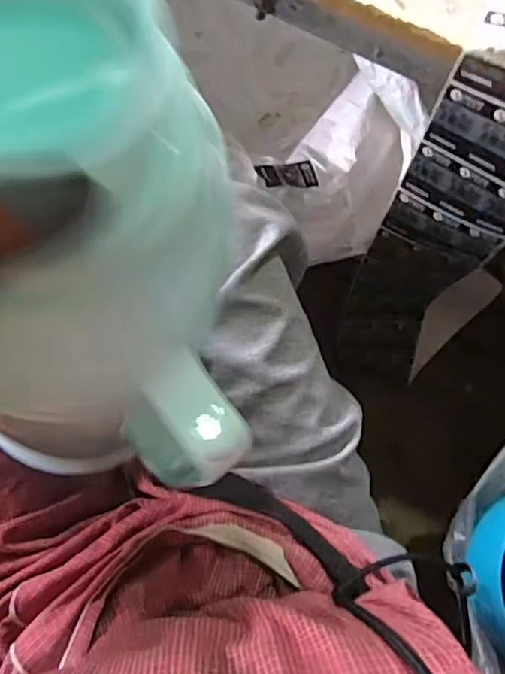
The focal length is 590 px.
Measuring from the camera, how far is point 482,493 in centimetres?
58.9

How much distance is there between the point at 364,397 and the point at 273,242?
0.579 m

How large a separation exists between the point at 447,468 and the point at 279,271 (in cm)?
64.1

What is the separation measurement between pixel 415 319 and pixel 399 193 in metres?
0.286

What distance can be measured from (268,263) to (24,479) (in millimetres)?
257

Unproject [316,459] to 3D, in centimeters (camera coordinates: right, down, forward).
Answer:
(4.3, 9.4, 45.5)

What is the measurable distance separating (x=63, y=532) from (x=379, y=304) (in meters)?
0.494

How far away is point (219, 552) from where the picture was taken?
1.310 feet

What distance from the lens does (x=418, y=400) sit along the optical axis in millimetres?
986

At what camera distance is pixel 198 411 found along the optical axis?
0.224m

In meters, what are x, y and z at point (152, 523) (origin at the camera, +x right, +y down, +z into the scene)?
(-0.076, 0.135, 0.413)

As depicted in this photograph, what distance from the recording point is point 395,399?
98.8 cm

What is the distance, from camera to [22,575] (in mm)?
406

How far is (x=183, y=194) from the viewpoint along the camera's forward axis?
180 millimetres

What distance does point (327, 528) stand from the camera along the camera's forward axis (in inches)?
17.56

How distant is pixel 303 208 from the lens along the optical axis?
0.592 m

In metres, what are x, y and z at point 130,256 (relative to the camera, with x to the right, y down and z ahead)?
(-0.034, -0.021, 0.154)
